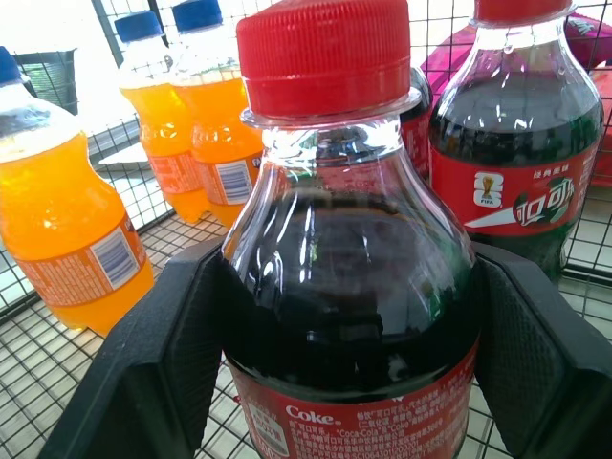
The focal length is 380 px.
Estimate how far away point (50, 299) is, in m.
0.222
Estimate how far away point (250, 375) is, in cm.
7.4
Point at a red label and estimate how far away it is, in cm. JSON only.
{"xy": [422, 425], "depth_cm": 7.1}
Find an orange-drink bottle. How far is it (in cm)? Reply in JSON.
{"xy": [166, 124], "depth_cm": 29.4}
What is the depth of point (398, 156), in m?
0.076
